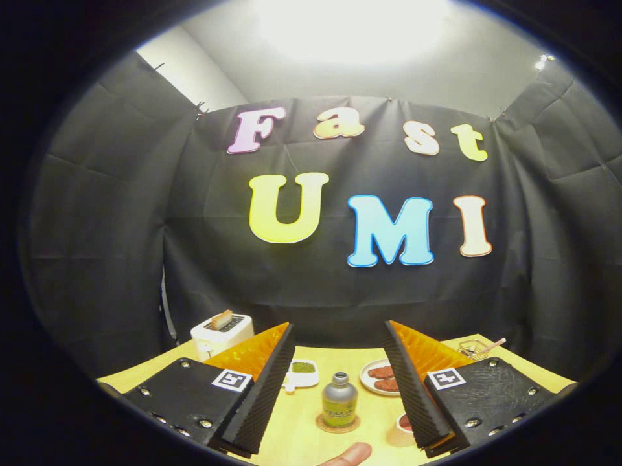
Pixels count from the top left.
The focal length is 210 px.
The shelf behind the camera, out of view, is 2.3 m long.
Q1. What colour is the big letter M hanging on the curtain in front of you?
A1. The letter M is blue.

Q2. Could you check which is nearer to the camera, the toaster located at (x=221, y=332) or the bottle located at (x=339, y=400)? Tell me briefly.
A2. The bottle, by the look of it.

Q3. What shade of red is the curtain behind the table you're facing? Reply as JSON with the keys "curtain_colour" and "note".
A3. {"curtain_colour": "black", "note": "The curtain is black, not red."}

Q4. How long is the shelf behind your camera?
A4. 2.3 m

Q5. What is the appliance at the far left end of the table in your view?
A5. A toaster

